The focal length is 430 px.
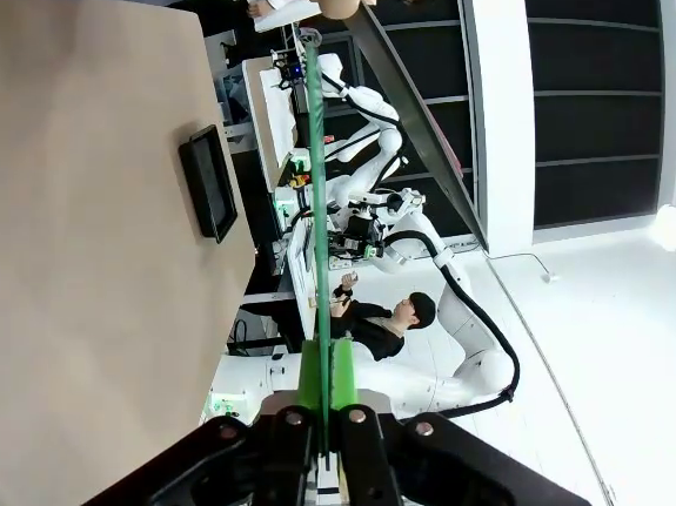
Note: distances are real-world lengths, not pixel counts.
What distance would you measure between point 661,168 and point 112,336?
6301mm

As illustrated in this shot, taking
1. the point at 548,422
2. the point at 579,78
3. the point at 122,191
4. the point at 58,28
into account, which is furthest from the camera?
the point at 579,78

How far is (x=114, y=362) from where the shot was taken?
39.6cm

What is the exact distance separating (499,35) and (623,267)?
2930 mm

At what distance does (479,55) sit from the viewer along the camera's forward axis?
12.628 ft

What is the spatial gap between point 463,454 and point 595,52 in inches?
208.96

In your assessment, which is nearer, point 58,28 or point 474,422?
point 58,28

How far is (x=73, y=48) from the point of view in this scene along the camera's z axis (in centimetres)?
35.7

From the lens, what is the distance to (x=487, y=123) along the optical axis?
4.186m

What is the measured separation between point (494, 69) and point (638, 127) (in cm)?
224.1

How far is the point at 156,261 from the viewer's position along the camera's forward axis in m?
0.529

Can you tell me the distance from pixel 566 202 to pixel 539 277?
3.892ft

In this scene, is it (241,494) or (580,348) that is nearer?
(241,494)

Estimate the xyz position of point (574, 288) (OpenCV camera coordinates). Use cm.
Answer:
(251.1, 37.8, 404.9)

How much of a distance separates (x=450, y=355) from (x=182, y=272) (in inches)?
136.28

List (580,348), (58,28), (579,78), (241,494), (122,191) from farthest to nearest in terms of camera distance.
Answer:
(579,78), (580,348), (122,191), (58,28), (241,494)

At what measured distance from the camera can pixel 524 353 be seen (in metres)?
3.427

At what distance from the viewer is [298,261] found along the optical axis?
2.172m

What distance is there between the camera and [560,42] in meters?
3.851

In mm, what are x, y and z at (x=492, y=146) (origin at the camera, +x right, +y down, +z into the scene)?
(1661, -1147, 4294)

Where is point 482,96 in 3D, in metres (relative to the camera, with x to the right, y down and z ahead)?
(1.505, -1.616, 4.051)

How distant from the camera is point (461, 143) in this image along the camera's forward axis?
461.7 centimetres

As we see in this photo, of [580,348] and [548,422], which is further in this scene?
[580,348]
